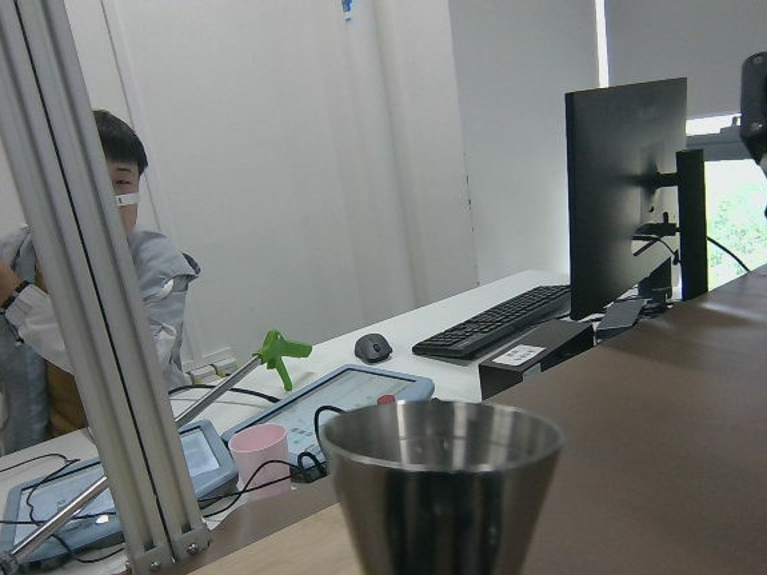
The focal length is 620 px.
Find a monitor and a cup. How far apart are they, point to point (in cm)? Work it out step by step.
Monitor: at (632, 170), depth ≈ 97.4 cm
Cup: at (262, 443), depth ≈ 81.5 cm
Offset in the image plane ≈ 68.0 cm
Depth offset = 97.4 - 81.5 = 15.9 cm
Total distance = sqrt(offset in the image plane^2 + depth offset^2) = sqrt(68.0^2 + 15.9^2) = 69.8 cm
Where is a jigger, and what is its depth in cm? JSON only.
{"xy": [443, 480], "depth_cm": 13.3}
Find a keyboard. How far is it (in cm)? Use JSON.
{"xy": [540, 303], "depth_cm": 136.1}
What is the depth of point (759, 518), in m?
0.489
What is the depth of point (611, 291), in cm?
96.8
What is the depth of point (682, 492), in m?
0.535
